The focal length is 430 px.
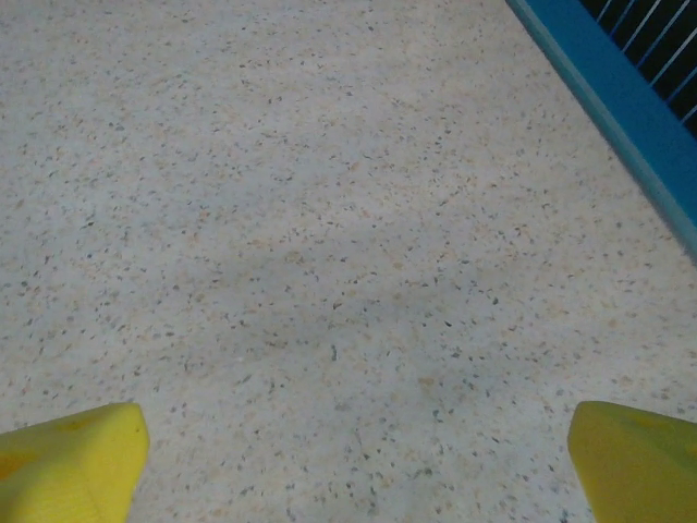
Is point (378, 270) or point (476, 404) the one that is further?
point (378, 270)

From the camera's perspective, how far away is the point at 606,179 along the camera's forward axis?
0.25 metres

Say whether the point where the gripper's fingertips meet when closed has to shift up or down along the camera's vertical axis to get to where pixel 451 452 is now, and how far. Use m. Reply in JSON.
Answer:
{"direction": "down", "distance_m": 0.046}

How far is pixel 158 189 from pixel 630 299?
0.861ft

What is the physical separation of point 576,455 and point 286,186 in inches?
7.71

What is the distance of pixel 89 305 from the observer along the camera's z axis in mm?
211

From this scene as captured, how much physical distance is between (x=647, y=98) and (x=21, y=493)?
0.37 metres

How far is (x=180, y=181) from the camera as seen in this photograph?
245mm

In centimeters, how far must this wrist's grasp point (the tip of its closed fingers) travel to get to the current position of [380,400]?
10.5

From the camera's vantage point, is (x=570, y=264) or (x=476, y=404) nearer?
(x=476, y=404)

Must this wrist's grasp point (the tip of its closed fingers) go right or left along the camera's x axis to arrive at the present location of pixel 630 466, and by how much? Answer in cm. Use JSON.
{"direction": "right", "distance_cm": 4.8}

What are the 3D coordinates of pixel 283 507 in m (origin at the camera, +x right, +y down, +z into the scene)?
(-0.027, 0.099, 0.173)

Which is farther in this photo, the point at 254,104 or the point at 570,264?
the point at 254,104

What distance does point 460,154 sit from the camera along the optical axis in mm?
258

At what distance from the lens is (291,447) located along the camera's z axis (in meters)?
0.18

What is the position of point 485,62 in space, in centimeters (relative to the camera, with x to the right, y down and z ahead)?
(9.5, -14.2, 29.6)

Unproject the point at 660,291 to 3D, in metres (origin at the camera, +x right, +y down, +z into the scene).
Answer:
(0.162, 0.013, 0.221)

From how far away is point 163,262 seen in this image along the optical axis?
8.75 inches

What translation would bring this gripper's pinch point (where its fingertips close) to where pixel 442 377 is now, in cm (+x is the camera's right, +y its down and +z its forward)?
(4.2, 1.7, 10.6)

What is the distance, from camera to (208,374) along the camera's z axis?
19.7 cm

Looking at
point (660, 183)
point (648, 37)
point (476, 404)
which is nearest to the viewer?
point (476, 404)

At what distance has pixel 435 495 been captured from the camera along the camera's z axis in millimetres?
177

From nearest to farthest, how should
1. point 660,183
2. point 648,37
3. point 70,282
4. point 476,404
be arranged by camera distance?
point 476,404, point 70,282, point 660,183, point 648,37

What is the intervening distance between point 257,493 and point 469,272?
144 millimetres

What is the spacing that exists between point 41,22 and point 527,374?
1.292ft

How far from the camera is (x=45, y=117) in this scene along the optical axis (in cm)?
26.5

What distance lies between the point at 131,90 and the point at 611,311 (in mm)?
314
